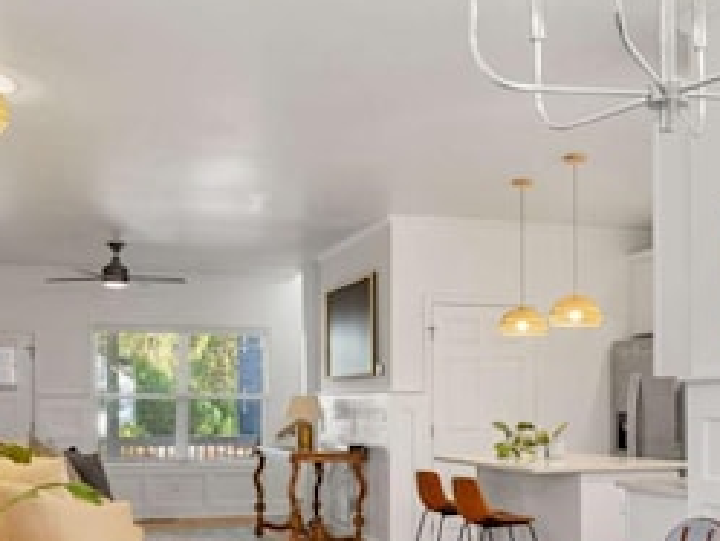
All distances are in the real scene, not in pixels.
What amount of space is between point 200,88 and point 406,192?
7.68 ft

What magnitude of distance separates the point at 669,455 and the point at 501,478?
5.71 ft

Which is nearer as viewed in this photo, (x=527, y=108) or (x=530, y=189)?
(x=527, y=108)

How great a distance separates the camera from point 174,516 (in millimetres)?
10396

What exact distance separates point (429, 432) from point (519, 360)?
92 cm

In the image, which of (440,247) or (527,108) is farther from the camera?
(440,247)

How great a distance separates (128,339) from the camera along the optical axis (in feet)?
34.9

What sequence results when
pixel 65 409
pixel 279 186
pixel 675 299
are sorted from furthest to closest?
pixel 65 409 → pixel 279 186 → pixel 675 299

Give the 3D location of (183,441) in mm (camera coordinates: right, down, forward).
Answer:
(-1869, 1837, 10681)

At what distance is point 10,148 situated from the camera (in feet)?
18.6

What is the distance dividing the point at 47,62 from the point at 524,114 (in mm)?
2137

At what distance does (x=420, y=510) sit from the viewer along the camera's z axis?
7.31 m

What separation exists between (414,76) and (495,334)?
3.61m

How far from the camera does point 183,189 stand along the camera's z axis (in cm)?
657

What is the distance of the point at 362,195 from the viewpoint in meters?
6.73

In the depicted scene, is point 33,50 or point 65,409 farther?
point 65,409

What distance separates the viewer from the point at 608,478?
503cm

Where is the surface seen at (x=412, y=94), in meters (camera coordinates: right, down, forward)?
(0.24, -0.78, 4.62)

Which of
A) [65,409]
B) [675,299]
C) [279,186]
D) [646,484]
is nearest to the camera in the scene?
[675,299]

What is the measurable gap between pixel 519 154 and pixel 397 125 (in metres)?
0.89

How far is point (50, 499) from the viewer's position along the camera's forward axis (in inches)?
220

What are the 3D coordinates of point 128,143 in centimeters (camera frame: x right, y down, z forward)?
(-120, -65, 547)

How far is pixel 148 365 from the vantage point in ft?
35.0
